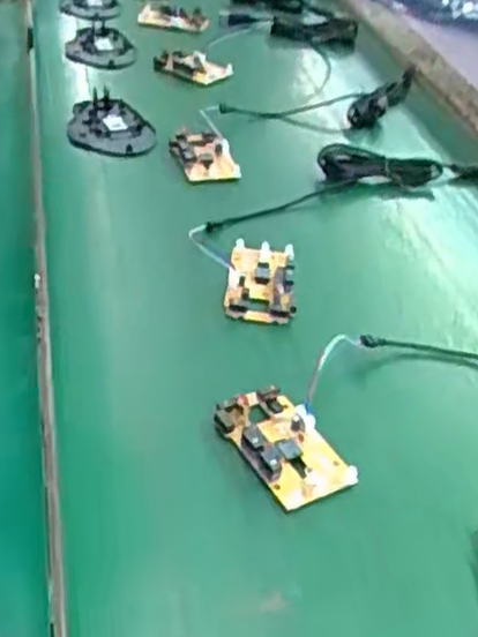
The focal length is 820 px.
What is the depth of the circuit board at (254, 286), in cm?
55.7
